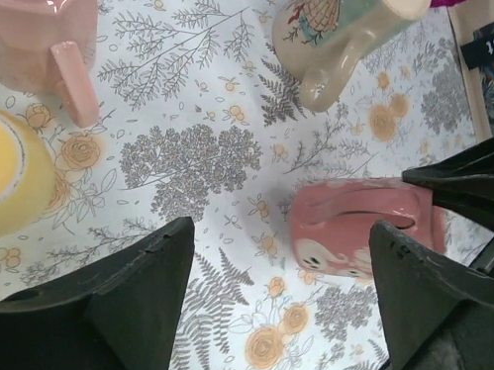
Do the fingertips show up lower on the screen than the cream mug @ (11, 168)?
yes
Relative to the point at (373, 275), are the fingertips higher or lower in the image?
higher
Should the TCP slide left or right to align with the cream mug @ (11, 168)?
left
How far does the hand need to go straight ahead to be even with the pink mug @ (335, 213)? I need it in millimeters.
87 mm
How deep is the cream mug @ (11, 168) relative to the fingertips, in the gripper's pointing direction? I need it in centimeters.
4.7 cm
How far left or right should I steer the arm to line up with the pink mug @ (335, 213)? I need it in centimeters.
3.9 cm to the right
